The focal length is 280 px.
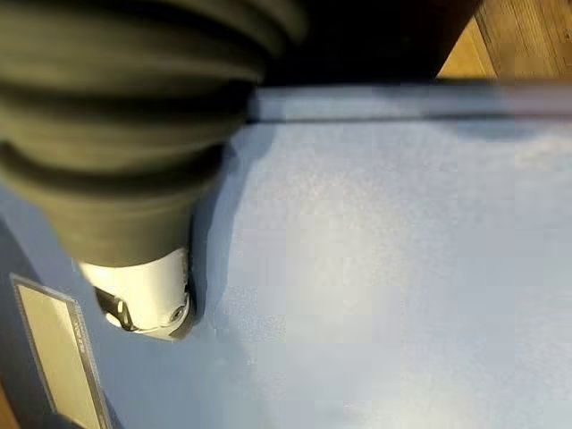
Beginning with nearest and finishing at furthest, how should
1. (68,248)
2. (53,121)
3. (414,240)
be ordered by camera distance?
(53,121)
(414,240)
(68,248)

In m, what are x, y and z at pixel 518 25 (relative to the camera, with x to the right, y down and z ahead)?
(0.444, -0.362, 0.496)

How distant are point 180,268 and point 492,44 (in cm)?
72.2

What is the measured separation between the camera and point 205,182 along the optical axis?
8.6 centimetres

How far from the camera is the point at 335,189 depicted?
0.269 ft

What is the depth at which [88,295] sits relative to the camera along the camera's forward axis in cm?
16.3

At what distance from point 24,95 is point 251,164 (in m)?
0.055

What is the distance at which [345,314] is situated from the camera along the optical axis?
9.4 centimetres

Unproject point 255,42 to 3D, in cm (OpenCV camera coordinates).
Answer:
(-0.4, -4.3, 6.6)

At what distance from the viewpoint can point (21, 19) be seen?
77 mm

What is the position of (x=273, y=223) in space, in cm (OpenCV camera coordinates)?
(0.0, -0.1, 9.2)

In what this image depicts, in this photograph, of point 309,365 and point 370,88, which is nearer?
point 370,88

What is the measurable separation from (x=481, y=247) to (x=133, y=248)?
10.4cm

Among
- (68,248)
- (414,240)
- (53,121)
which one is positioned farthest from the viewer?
(68,248)

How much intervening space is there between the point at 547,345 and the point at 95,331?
0.655ft

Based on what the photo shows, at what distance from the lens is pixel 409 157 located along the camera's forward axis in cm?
7.3

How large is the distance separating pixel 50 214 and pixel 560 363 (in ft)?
0.483

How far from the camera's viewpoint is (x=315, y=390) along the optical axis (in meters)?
0.119

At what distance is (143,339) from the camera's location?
15.4cm

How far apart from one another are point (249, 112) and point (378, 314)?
7.4cm

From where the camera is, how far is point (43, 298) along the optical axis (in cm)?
17.2

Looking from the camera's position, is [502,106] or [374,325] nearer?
[502,106]

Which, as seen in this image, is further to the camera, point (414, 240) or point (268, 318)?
point (268, 318)
